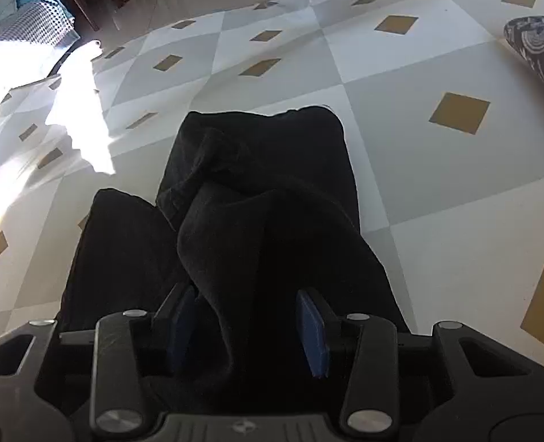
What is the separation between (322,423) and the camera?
0.192 feet

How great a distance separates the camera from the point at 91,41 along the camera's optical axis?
200.2cm

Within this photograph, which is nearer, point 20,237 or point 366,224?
point 366,224

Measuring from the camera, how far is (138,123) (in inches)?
20.85

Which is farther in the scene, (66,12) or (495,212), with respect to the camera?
(66,12)

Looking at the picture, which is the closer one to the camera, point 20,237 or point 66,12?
point 20,237

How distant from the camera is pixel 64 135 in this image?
25.05 inches

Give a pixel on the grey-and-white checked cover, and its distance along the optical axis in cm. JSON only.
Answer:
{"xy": [439, 165], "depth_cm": 29.5}

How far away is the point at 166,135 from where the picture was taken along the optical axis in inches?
17.73

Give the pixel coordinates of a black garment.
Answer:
(257, 199)

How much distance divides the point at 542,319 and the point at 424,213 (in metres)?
0.108

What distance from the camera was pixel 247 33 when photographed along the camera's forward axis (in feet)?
2.236

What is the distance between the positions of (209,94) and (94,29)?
2127 mm

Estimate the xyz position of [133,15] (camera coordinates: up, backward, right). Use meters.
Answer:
(1.198, -2.183, -0.798)

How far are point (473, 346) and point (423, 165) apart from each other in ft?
0.788

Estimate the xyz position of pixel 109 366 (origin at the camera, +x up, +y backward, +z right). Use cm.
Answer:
(-2.7, -7.1, -2.9)

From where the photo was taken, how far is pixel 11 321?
1.118 ft

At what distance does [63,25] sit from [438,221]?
230.1 centimetres

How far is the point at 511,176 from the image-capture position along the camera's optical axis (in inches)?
10.39
